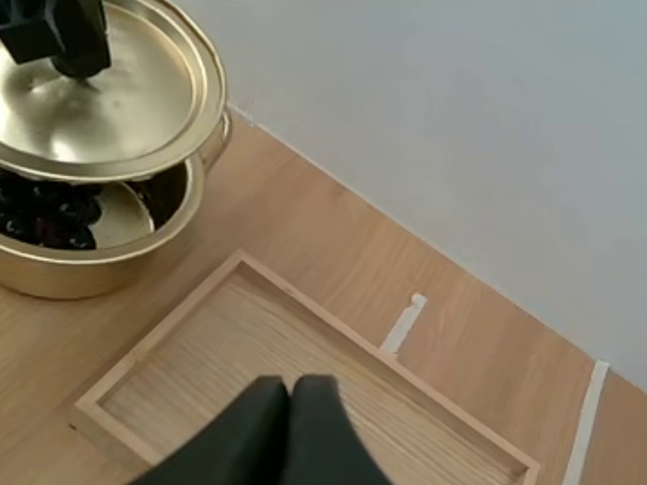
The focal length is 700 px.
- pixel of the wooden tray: column 365, row 405
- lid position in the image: column 65, row 83
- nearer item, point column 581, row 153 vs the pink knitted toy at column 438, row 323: No pink knitted toy in view
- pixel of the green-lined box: Not in frame
